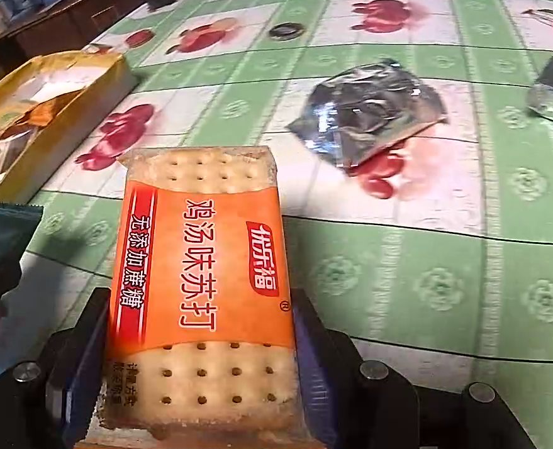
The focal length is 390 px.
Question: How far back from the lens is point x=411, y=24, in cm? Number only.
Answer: 31.3

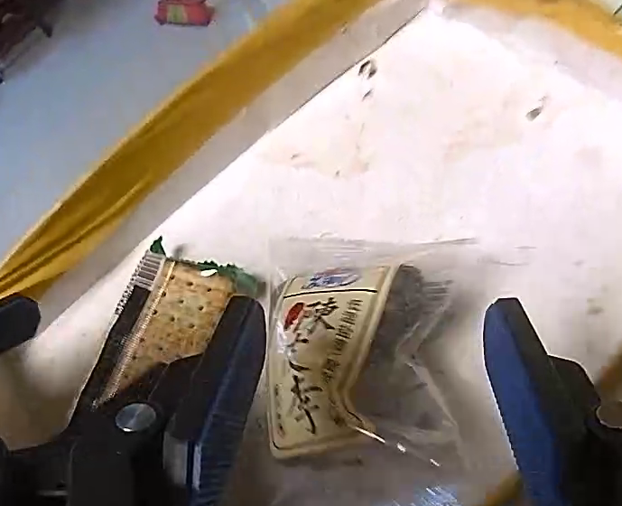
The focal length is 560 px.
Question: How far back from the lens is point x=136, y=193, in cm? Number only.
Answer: 23.6

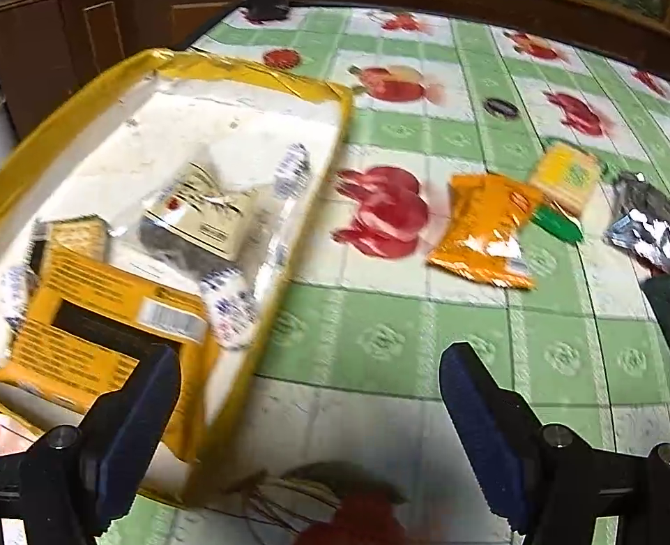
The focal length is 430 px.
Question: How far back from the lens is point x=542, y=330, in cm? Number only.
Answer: 21.8

